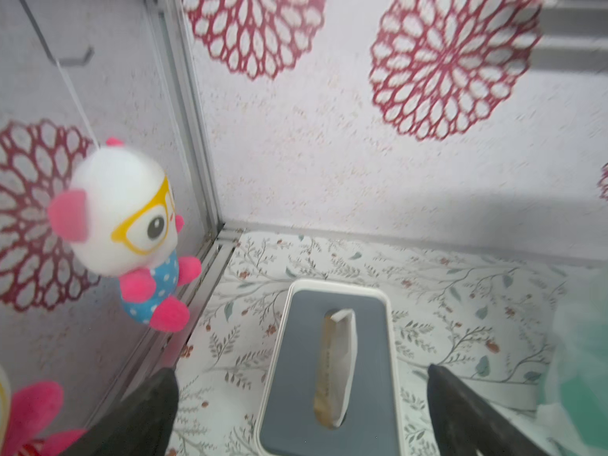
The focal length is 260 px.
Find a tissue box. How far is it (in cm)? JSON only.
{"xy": [294, 441], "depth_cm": 20.7}
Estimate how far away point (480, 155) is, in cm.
40.5
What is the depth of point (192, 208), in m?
0.460
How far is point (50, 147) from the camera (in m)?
0.238
